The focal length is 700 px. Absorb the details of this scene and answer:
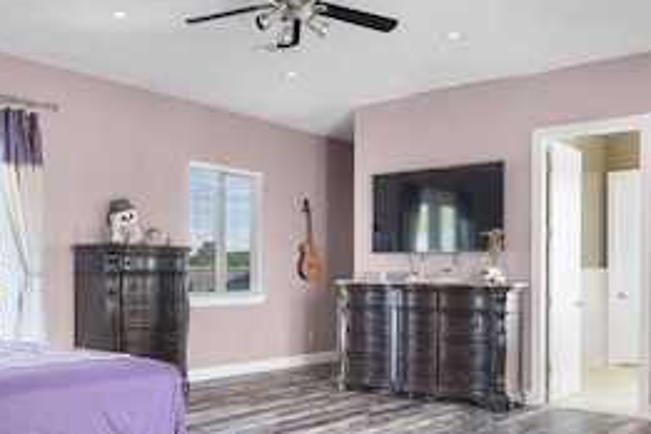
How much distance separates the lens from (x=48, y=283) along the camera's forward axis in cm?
562

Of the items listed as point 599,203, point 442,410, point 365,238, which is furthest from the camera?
point 599,203

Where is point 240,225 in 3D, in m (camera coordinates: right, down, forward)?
(-0.96, 0.12, 7.75)

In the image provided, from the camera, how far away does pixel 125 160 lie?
638 cm

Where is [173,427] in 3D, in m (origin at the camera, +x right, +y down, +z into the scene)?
(-0.61, 0.84, 2.69)

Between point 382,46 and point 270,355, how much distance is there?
3860mm

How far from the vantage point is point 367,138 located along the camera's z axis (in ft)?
24.1

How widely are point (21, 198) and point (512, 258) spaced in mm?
4138

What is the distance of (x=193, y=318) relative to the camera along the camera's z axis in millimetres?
6990

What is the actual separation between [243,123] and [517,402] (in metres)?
4.03

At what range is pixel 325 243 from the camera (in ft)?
29.1

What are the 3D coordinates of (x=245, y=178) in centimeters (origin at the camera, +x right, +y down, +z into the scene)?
(-91, -40, 782)

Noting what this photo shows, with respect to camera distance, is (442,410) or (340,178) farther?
(340,178)

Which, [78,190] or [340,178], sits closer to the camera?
[78,190]

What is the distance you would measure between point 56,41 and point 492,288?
3.93 m

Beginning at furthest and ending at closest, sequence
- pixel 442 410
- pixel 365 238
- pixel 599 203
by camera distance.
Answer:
pixel 599 203, pixel 365 238, pixel 442 410

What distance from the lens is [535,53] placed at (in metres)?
5.76

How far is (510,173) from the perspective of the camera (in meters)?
6.36

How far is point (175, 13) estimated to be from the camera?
15.5 feet

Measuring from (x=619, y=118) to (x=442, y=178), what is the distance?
5.05ft

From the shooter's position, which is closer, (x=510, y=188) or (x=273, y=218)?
(x=510, y=188)

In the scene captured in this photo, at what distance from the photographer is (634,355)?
8405mm

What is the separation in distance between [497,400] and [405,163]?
2.47 m
